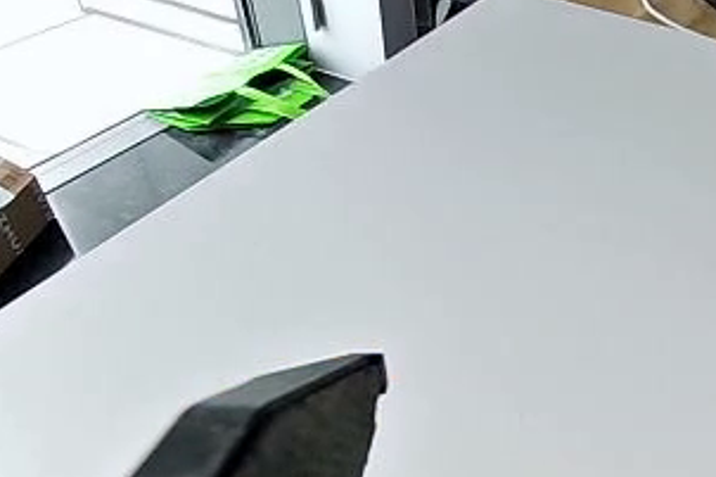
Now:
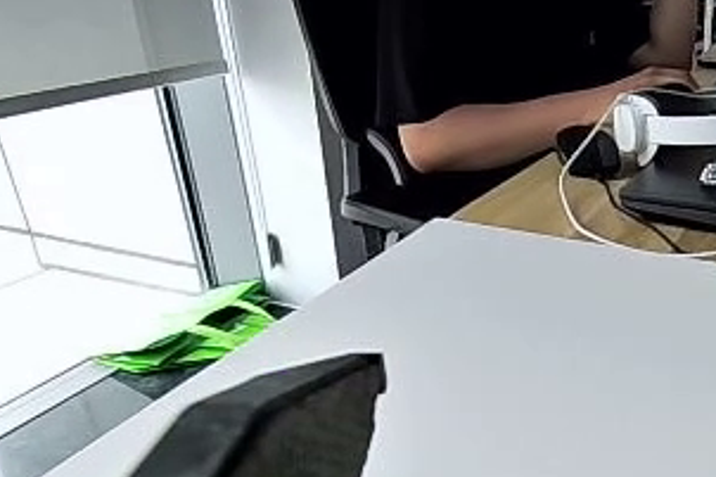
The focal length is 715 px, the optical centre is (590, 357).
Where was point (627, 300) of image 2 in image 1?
[694, 90]
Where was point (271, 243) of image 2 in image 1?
[314, 2]
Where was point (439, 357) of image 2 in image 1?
[509, 132]
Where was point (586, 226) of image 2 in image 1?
[657, 7]
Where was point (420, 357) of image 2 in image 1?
[491, 131]
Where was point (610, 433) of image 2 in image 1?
[669, 219]
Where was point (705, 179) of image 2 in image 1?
out of view
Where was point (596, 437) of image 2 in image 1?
[655, 222]
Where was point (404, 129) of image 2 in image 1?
out of view
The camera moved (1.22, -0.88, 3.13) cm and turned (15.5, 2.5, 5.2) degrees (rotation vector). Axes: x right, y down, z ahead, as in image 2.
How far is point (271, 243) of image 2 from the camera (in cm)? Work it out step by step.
Match in image 1: (314, 2)
Lens distortion: small
With the camera's turn undone = (314, 2) rotated by (-15.5, -2.5, -5.2) degrees = (282, 240)
Parallax in x = 282 - 271 = 11 px
Pixels from centre = 282 - 590 = -308 px
Depth = (focal length * move right - pixels from centre * move ahead) / parallax = (715 * 1.22 - (-308) * 3.13) / 11 = (872.3 - (-964.04)) / 11 = 1836.34 / 11 = 166.9 cm
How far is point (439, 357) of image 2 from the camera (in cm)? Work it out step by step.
Match in image 1: (509, 132)
Lens distortion: small
With the camera's turn undone = (509, 132) rotated by (-15.5, -2.5, -5.2) degrees = (471, 341)
Parallax in x = 471 - 439 = 32 px
Pixels from centre = 471 - 590 = -119 px
Depth = (focal length * move right - pixels from centre * move ahead) / parallax = (715 * 1.22 - (-119) * 3.13) / 32 = (872.3 - (-372.47)) / 32 = 1244.77 / 32 = 38.9 cm
